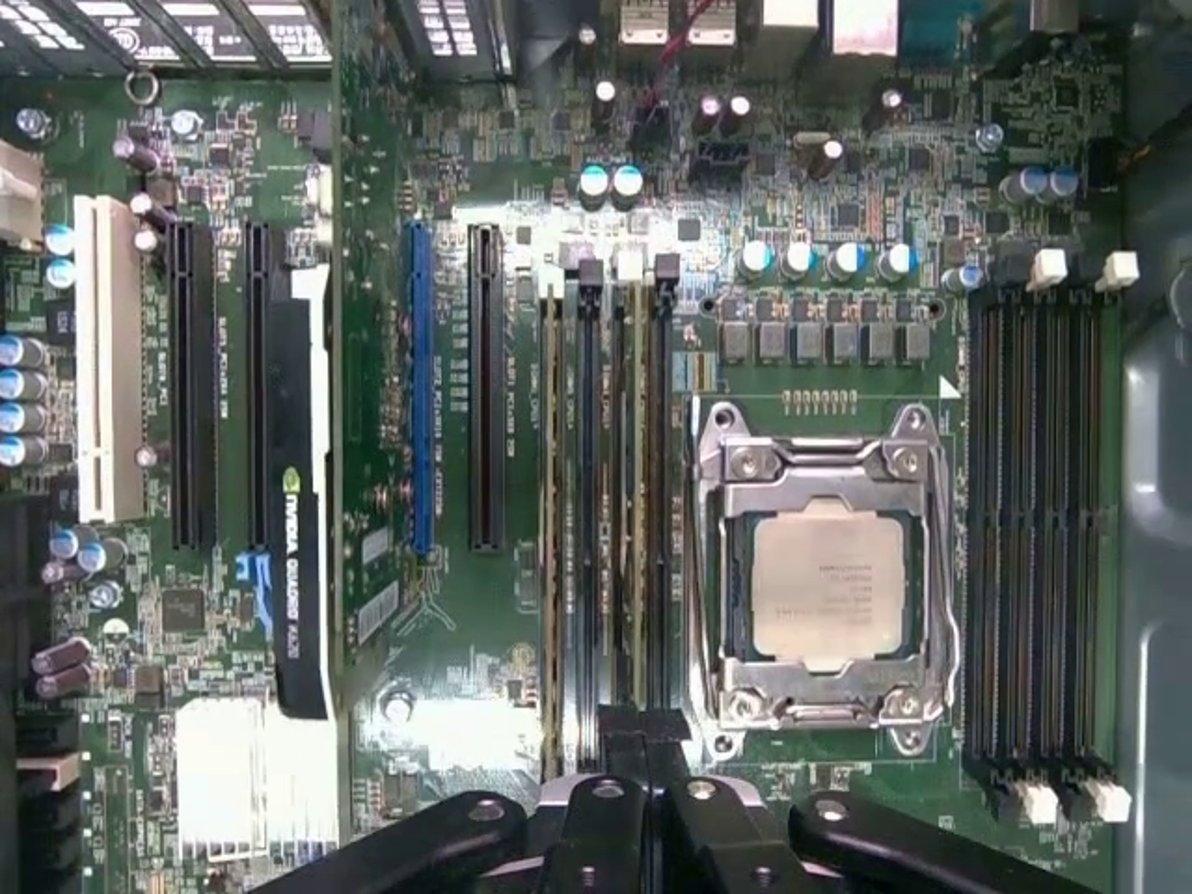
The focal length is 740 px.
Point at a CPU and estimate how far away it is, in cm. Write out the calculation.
Position in the image: (829, 587)
Opposite edges: (828, 500), (828, 671)
Size in the image = 671 - 500 = 171 px
Real size: about 4.8 cm
Depth = focal length * real size / size in the image = 740 * 4.8 / 171 = 20.8 cm
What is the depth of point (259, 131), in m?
0.206
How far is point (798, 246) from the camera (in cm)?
20.3
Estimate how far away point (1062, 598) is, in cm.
21.4
